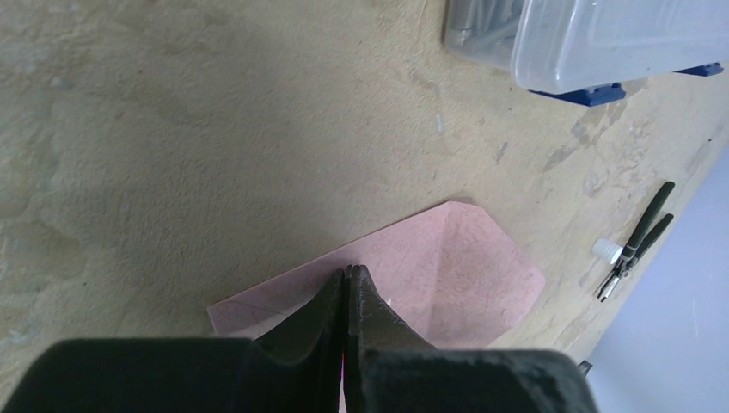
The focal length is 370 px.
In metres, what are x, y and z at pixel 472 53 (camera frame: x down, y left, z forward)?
(-0.052, -0.034, 0.121)

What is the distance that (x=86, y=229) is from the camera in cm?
8.7

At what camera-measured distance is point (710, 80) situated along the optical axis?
0.351 m

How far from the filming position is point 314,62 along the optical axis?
0.336 ft

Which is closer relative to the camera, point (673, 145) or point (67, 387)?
point (67, 387)

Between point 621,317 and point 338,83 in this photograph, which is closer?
point 338,83

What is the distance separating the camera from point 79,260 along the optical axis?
3.51 inches

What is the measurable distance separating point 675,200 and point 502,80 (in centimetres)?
53.0

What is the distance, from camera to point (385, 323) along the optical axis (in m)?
0.092

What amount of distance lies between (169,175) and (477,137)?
0.408 ft

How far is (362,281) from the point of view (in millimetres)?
129

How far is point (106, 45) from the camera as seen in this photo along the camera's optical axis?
7.4 centimetres

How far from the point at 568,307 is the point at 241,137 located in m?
0.437

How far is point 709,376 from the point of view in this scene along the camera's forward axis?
2.016ft

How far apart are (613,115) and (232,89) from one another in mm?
255

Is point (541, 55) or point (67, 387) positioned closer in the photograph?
point (67, 387)

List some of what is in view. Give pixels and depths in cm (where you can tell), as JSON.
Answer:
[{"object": "clear box", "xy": [619, 34]}, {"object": "table", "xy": [173, 129], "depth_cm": 8.9}]

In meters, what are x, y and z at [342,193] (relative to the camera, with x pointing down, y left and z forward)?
(-0.006, 0.010, 0.131)
